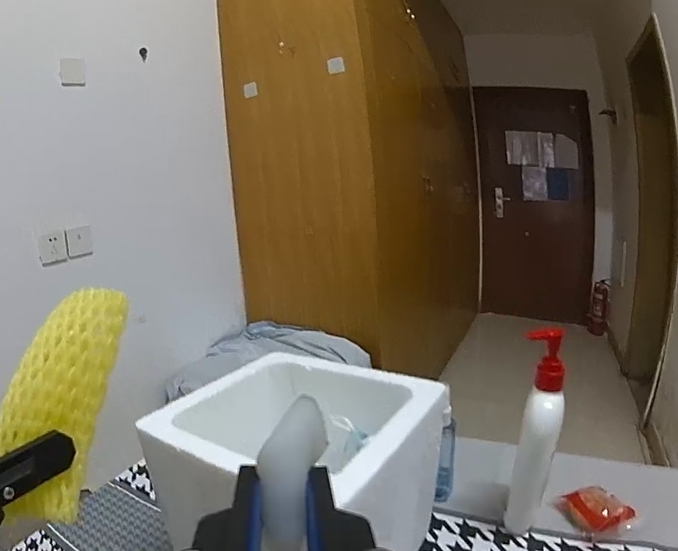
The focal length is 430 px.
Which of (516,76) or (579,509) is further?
(516,76)

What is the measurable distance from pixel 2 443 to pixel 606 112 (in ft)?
12.17

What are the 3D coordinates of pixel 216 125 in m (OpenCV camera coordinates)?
(-0.449, -0.601, 1.557)

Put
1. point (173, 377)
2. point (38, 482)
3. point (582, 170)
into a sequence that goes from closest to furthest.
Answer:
1. point (38, 482)
2. point (173, 377)
3. point (582, 170)

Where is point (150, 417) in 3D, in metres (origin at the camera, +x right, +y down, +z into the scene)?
(-0.139, 0.102, 0.283)

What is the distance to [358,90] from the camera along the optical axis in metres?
1.36

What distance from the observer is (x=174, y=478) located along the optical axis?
24.5 cm

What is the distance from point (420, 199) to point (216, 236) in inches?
36.03

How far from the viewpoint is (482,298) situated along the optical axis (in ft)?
12.38

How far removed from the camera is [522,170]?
342.7 cm

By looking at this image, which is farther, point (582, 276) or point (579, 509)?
point (582, 276)

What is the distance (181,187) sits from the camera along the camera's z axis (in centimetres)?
141.1

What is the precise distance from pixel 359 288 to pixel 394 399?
118.1 centimetres

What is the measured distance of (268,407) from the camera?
1.202 ft

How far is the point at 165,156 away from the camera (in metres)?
1.34

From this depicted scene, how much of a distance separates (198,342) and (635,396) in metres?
2.41

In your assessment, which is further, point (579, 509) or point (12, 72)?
point (12, 72)

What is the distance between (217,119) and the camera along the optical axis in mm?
1566

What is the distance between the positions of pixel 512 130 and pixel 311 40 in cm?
259.4

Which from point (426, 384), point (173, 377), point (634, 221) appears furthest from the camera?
point (634, 221)

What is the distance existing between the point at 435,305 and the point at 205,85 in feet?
5.04

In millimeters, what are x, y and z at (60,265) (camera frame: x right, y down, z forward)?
(-749, -61, 1002)

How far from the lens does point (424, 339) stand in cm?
208.5
